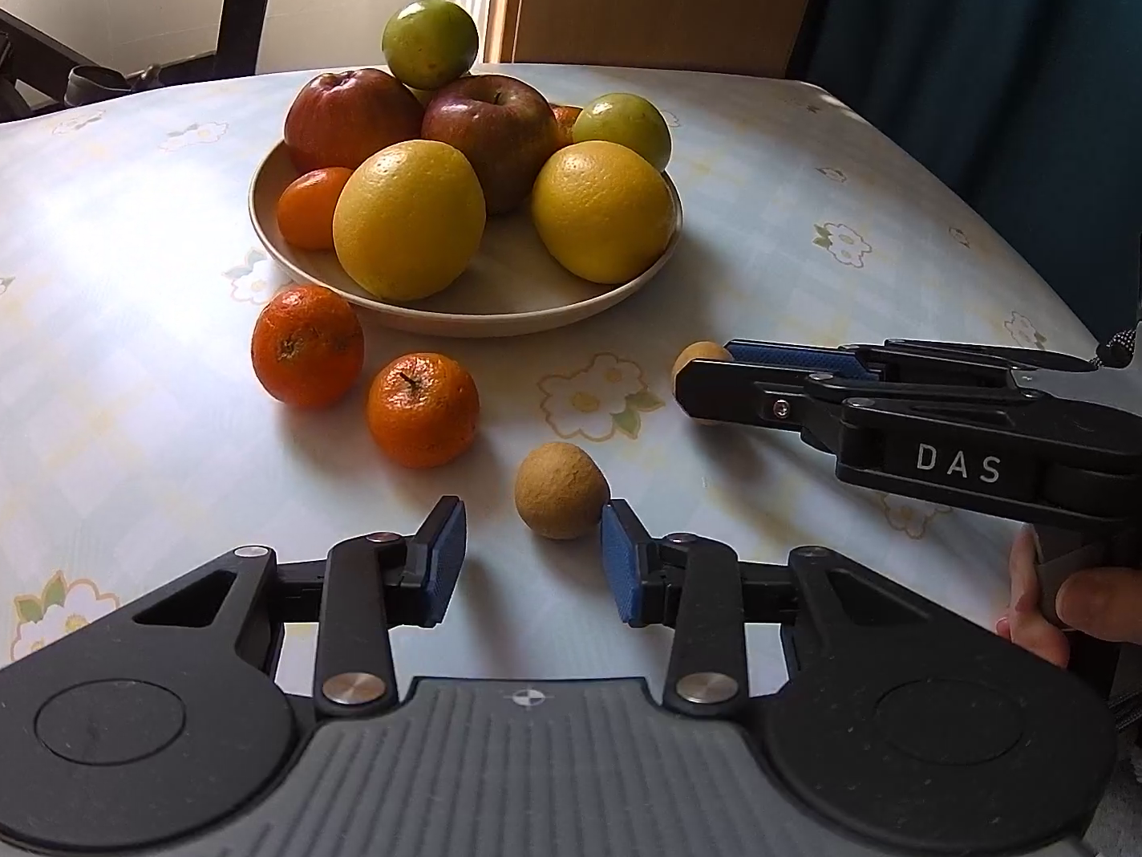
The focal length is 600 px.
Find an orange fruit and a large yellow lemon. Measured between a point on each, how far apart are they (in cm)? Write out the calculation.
Orange fruit: at (423, 400), depth ≈ 17.2 cm
Large yellow lemon: at (410, 216), depth ≈ 19.4 cm
Difference in the image plane ≈ 6.1 cm
Depth difference = 19.4 − 17.2 = 2.2 cm
Distance = √(difference in the image plane² + depth difference²) = √(6.1² + 2.2²) = 6.5 cm
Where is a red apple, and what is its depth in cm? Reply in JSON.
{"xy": [494, 118], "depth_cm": 23.1}
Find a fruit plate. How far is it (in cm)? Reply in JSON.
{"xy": [512, 288], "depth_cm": 24.3}
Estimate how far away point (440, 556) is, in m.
0.115
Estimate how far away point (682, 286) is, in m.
0.265
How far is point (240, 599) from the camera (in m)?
0.076
